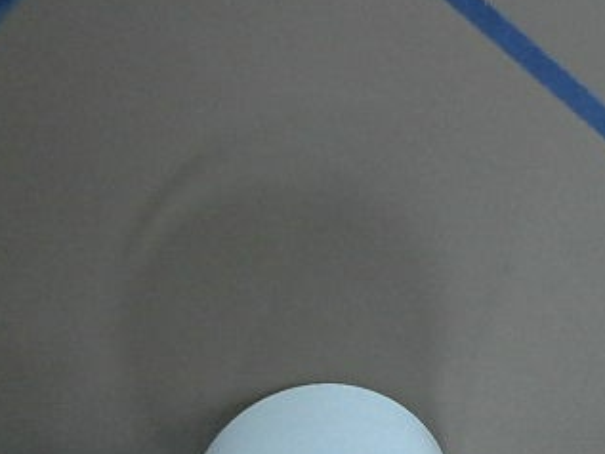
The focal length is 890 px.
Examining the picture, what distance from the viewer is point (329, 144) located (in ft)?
1.053

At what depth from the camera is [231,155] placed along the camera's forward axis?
12.67 inches

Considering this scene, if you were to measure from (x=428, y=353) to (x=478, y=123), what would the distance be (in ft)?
0.290

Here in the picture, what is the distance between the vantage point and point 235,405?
0.335 metres

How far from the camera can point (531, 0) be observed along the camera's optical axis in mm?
312

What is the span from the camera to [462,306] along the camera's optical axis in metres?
0.330

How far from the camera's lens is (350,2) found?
313mm

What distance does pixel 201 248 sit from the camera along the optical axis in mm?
327

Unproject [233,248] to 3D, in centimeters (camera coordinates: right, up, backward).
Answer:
(-2.4, -0.8, -32.7)

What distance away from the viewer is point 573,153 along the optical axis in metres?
0.321

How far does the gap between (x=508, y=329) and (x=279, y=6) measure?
0.479 ft

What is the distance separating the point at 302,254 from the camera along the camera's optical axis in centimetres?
32.7

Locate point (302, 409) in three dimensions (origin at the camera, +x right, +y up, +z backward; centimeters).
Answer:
(0.0, -6.2, -31.1)

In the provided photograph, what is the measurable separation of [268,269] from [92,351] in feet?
0.227

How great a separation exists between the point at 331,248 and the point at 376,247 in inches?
0.66

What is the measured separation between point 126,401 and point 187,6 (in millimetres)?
144

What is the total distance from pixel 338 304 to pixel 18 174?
122 millimetres

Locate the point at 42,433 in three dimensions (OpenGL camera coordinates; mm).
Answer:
(-93, -74, -338)
